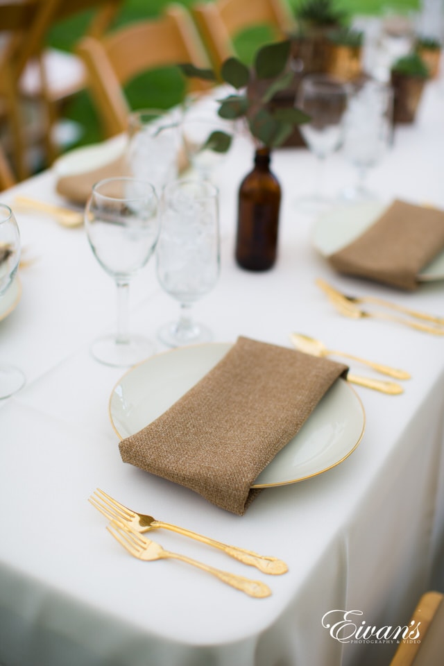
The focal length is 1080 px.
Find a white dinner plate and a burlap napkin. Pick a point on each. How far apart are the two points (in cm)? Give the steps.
White dinner plate: at (193, 365), depth ≈ 115.0 cm
Burlap napkin: at (234, 420), depth ≈ 104.6 cm
Gap across the image ≈ 6.6 cm
Depth gap = 115.0 - 104.6 = 10.4 cm
Straight-line distance = √(gap across the image² + depth gap²) = √(6.6² + 10.4²) = 12.3 cm
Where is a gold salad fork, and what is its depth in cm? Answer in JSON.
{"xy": [152, 524], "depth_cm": 95.4}
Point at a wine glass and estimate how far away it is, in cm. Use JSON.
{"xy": [122, 254], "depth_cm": 115.7}
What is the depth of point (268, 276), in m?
1.399
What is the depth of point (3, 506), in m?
0.973
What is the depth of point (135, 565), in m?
0.925
